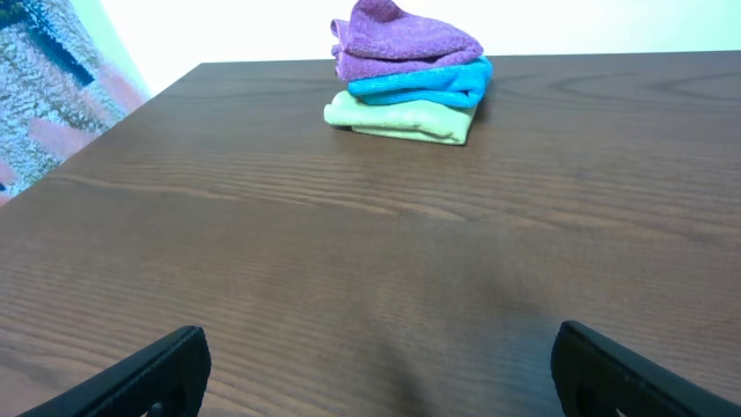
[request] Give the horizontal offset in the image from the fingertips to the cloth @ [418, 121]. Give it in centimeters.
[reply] right 4.6
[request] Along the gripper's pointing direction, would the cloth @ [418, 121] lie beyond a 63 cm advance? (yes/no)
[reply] No
